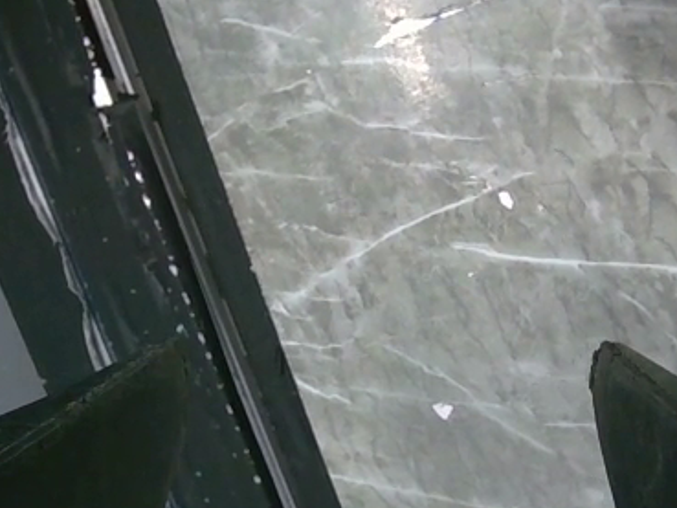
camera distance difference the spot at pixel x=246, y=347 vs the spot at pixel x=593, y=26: 0.10m
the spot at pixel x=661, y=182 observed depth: 0.29m
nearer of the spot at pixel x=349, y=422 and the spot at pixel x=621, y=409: the spot at pixel x=621, y=409
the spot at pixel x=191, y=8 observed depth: 0.36m
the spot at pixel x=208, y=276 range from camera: 0.39m
